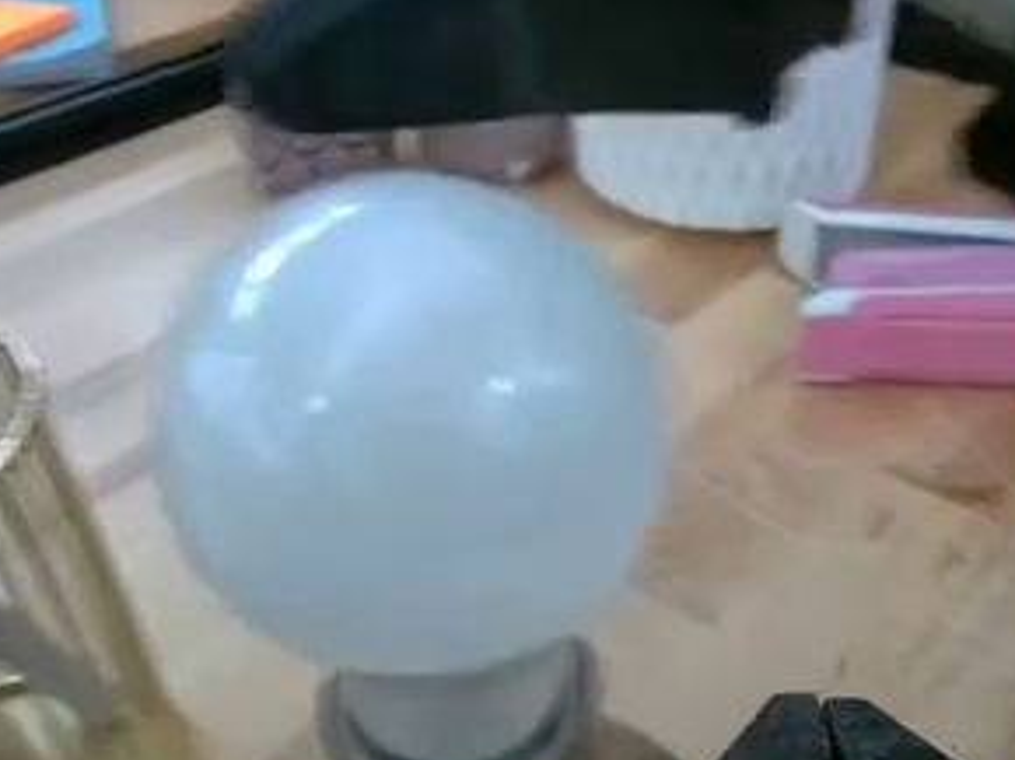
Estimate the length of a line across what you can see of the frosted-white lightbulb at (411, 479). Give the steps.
Actual size ≈ 5.8 cm
Edges: (411, 173), (411, 674)
Size in the image = 674 - 173 = 501 px
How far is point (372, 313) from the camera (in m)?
0.12
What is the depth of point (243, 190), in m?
0.45
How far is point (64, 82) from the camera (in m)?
0.51
